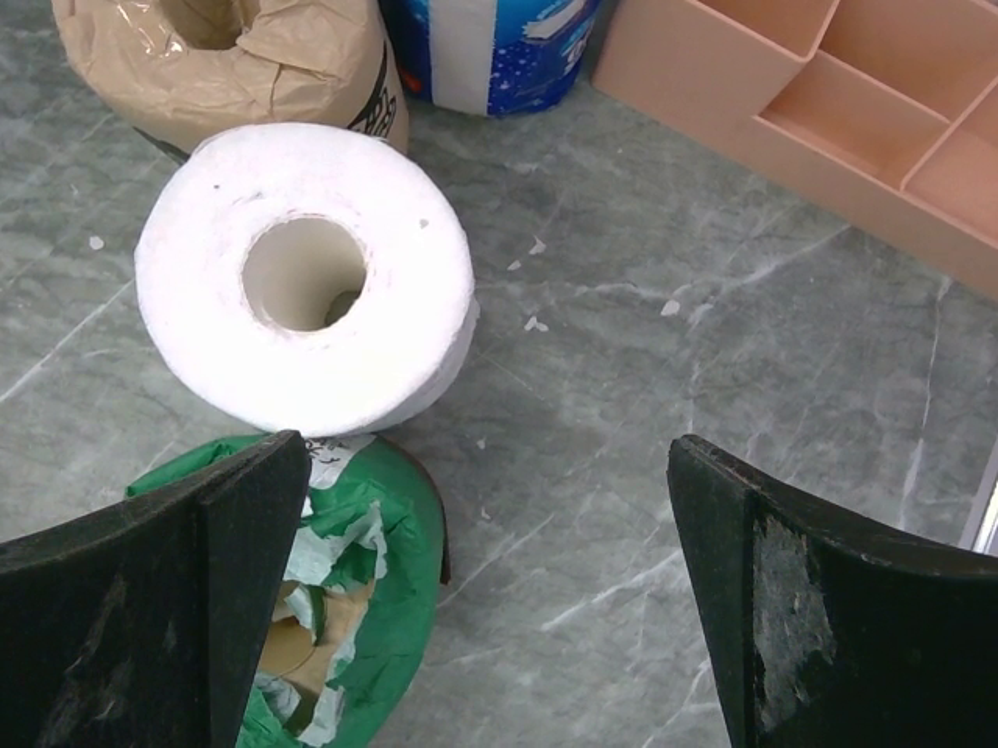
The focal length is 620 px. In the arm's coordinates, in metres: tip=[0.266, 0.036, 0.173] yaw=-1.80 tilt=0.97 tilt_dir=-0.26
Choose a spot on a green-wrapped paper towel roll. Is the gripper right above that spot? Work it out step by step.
Green-wrapped paper towel roll: at (362, 624)
Spot straight below the gripper: (489, 430)
Gap right in the image ≈ -0.036 m
Gap up in the image ≈ -0.053 m
Image right, in the arm's axes = (cos(yaw), sin(yaw)) = (cos(-1.80), sin(-1.80)) = (-0.227, -0.974)
Image up, in the arm's axes = (-sin(yaw), cos(yaw)) = (0.974, -0.227)
Move = gap right * image right + gap up * image up = -0.036 * (-0.227, -0.974) + (-0.053) * (0.974, -0.227) = (-0.043, 0.047) m
Goal = tip + move = (0.266, 0.036) + (-0.043, 0.047) = (0.223, 0.083) m
Length of the move = sqrt((-0.043)^2 + 0.047^2) = 0.064 m
Lined up (within 0.02 m)? 0.064 >= 0.02, so no
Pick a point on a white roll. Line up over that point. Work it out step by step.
White roll: at (289, 218)
Spot straight below the gripper: (489, 430)
Gap right in the image ≈ -0.069 m
Gap up in the image ≈ 0.070 m
Image right, in the arm's axes = (cos(yaw), sin(yaw)) = (cos(-1.80), sin(-1.80)) = (-0.227, -0.974)
Image up, in the arm's axes = (-sin(yaw), cos(yaw)) = (0.974, -0.227)
Move = gap right * image right + gap up * image up = -0.069 * (-0.227, -0.974) + 0.070 * (0.974, -0.227) = (0.084, 0.051) m
Goal = tip + move = (0.266, 0.036) + (0.084, 0.051) = (0.350, 0.087) m
Length of the move = sqrt(0.084^2 + 0.051^2) = 0.098 m
Lined up already (within 0.02 m)? 0.098 >= 0.02, so no
